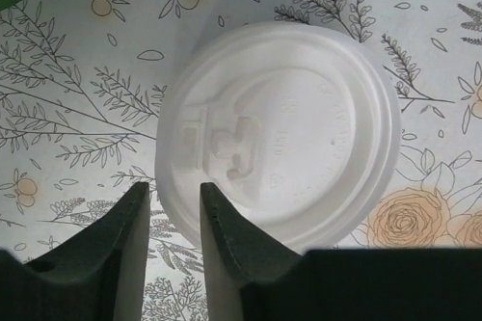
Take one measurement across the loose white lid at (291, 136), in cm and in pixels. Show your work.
True span ≈ 9.2 cm
Edge pixels: (157, 129), (399, 143)
Span in the image = √((399 - 157)² + (143 - 129)²) = 242 px
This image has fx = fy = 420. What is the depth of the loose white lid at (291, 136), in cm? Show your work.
Distance = focal length × true span / span in the image = 420 × 9.2 / 242 = 16.0 cm
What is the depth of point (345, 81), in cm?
15.0
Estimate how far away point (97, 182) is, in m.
0.21
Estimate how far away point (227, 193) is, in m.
0.16
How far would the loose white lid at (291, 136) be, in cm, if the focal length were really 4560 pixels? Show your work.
Distance = focal length × true span / span in the image = 4560 × 9.2 / 242 = 173.4 cm
